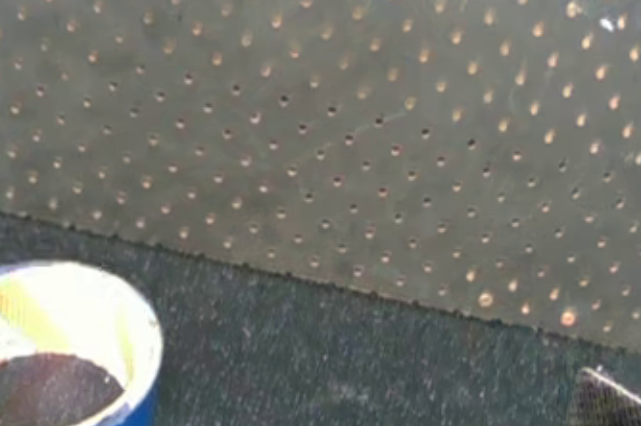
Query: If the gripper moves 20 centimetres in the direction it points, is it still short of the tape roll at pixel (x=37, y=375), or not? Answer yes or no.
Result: No.
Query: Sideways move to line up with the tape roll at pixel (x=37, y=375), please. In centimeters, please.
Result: Left 12.2 centimetres.
